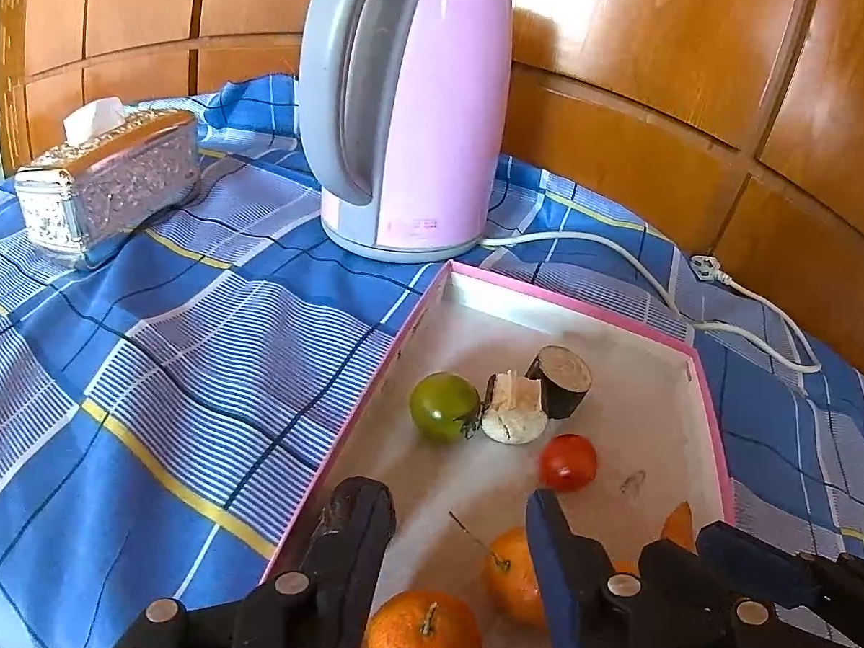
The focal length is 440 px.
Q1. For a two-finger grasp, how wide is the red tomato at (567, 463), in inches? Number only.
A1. 1.1

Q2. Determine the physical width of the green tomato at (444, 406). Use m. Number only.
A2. 0.032

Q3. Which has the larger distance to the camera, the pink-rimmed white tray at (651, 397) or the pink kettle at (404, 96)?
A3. pink-rimmed white tray

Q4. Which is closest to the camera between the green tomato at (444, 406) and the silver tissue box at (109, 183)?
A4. green tomato

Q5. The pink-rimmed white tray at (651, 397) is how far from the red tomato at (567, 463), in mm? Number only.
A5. 110

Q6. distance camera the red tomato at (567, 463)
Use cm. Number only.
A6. 20.0

